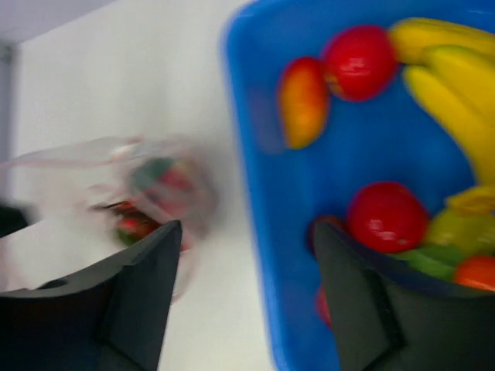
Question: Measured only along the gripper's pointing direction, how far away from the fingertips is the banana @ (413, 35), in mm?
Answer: Approximately 236 millimetres

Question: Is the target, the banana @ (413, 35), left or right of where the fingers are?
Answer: Right

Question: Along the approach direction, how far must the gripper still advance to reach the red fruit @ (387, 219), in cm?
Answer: Approximately 8.0 centimetres

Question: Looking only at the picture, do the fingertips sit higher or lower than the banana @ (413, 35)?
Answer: Lower

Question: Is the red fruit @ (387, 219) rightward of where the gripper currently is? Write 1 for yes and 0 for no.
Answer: 1

